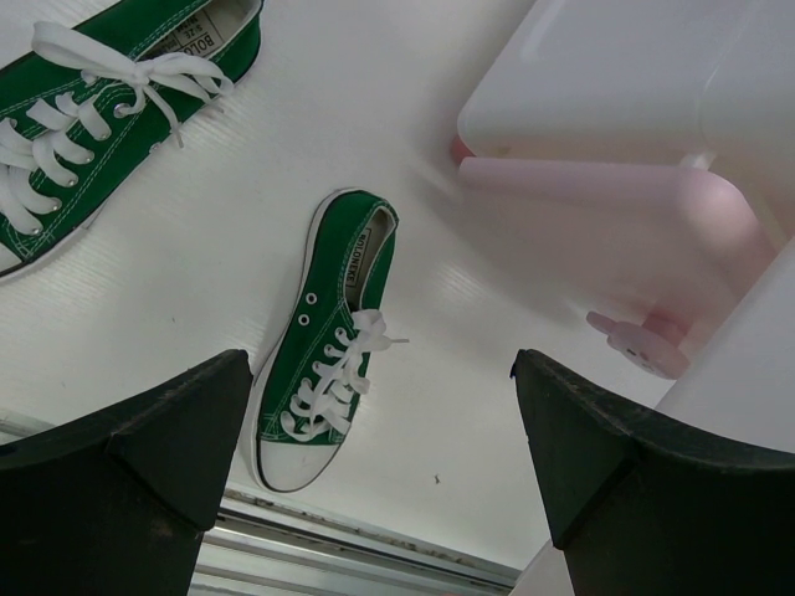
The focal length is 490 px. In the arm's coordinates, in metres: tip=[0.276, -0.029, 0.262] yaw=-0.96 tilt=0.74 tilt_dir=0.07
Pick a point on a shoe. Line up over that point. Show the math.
Shoe: pixel (108, 86)
Going straight down, the gripper lands at: (254, 245)
Error right in the picture: about -0.075 m
Error up in the picture: about 0.098 m
Picture right, in the arm's axes = (cos(yaw), sin(yaw)) = (cos(-0.96), sin(-0.96)) = (0.574, -0.819)
Picture up, in the arm's axes = (-sin(yaw), cos(yaw)) = (0.819, 0.574)
Move = error right * picture right + error up * picture up = -0.075 * (0.574, -0.819) + 0.098 * (0.819, 0.574) = (0.037, 0.118) m
New position = tip + move = (0.276, -0.029) + (0.037, 0.118) = (0.313, 0.089) m
Distance to move = sqrt(0.037^2 + 0.118^2) = 0.124 m
Lined up to begin with (within 0.02 m)? 0.124 >= 0.02, so no
